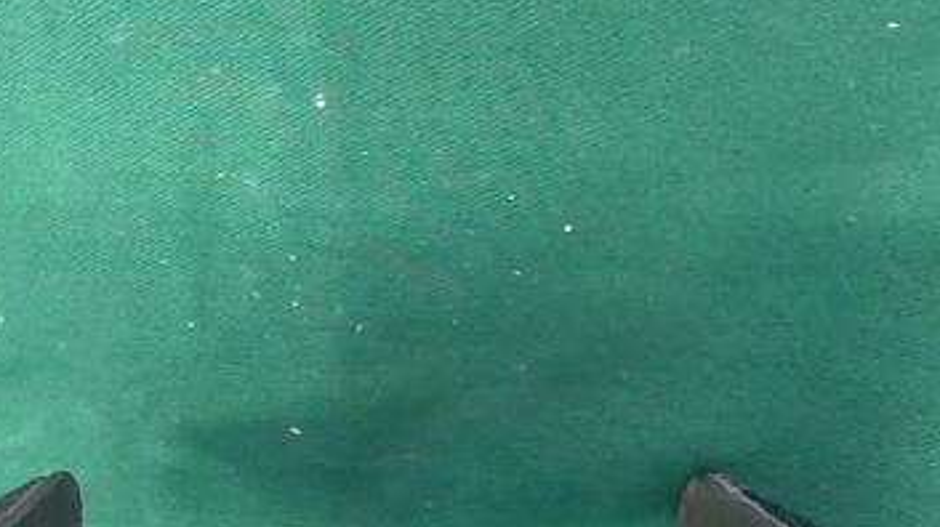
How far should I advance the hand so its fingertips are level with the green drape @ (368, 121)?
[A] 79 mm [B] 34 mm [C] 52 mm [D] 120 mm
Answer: B
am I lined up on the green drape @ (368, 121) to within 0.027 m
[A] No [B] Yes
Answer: A
